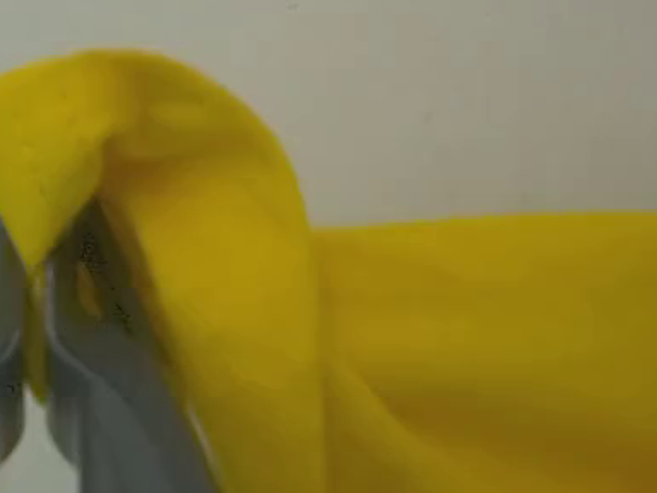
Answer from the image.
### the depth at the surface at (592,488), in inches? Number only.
8.5

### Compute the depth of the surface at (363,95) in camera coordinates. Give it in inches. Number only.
9.2

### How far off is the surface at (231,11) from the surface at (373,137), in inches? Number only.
2.1

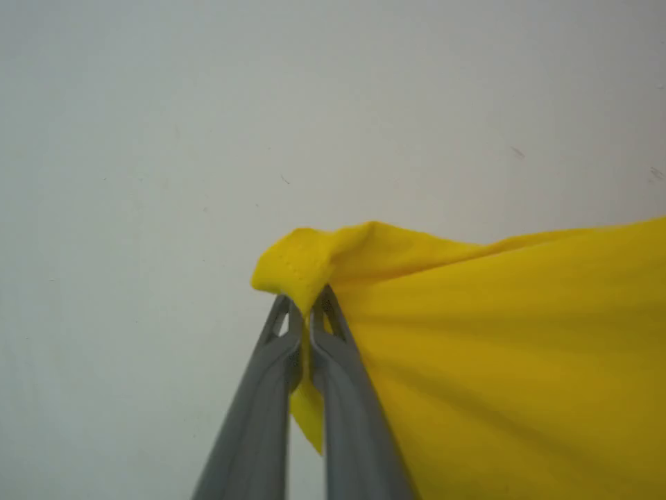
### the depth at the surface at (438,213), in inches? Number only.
12.0

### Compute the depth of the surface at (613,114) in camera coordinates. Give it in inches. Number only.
11.7

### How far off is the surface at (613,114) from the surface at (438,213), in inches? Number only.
6.8

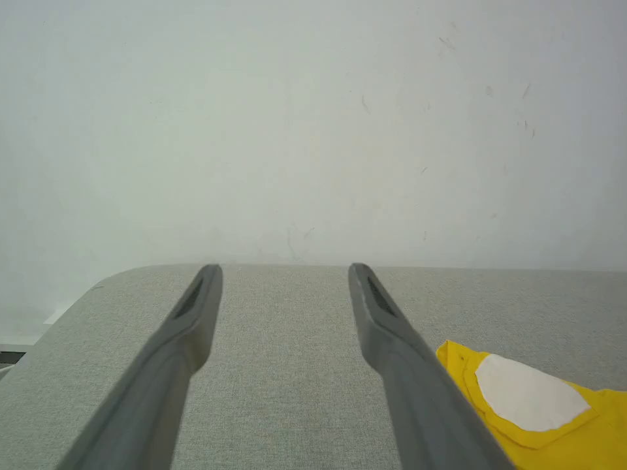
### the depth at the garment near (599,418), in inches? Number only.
9.8

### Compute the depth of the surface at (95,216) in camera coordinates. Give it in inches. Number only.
23.6

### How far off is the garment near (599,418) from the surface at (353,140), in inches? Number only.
18.0

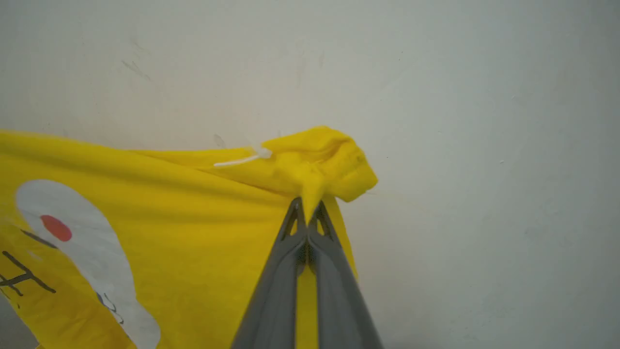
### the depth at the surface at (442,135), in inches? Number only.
9.1

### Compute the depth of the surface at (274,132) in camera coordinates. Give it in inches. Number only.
9.6

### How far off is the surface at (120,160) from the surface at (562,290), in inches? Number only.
20.8

